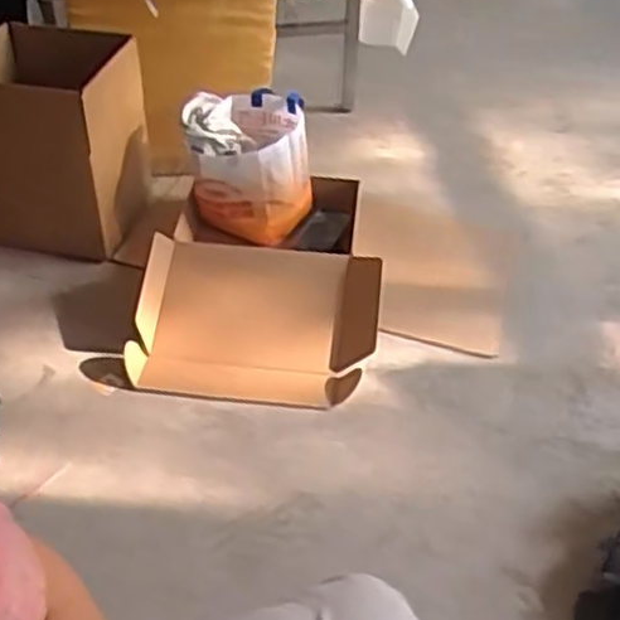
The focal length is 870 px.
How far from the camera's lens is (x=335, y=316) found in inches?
66.33

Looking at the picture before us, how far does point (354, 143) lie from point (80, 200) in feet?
2.604

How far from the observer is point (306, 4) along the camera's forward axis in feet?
7.039

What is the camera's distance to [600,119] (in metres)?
2.320

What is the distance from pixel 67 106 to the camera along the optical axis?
161.7cm

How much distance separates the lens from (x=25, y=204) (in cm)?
186.4

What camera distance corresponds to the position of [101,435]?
148.6 centimetres

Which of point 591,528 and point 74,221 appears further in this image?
point 74,221

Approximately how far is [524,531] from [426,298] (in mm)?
502

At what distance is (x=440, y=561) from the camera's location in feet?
4.363

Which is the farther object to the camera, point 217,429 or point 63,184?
point 63,184

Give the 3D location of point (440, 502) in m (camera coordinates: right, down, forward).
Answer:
(0.214, 0.317, 1.469)

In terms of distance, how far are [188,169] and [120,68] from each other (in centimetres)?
35.6

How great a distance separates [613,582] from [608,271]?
84.8cm

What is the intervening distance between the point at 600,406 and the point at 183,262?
0.839m

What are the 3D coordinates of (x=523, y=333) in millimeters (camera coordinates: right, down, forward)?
(424, 45, 1762)

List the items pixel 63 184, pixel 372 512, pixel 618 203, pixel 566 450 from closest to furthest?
pixel 372 512 < pixel 566 450 < pixel 63 184 < pixel 618 203

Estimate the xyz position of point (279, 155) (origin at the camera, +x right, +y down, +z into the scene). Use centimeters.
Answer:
(-6.2, -30.9, 173.4)

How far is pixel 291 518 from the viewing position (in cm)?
138.5

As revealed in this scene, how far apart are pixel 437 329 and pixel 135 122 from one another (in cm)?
79.4

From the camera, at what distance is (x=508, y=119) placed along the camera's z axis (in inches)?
93.61

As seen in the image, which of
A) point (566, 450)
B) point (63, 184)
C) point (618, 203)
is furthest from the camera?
point (618, 203)
